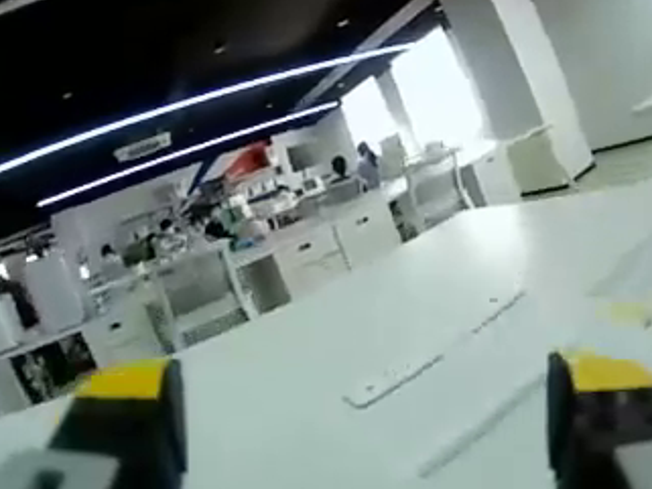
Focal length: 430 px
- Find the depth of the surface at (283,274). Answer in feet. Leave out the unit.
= 8.2
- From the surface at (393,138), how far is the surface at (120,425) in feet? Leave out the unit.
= 18.0
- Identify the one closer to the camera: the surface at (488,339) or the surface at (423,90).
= surface at (488,339)
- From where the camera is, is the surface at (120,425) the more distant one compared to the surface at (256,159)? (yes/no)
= No
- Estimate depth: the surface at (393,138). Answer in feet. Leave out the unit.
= 17.4
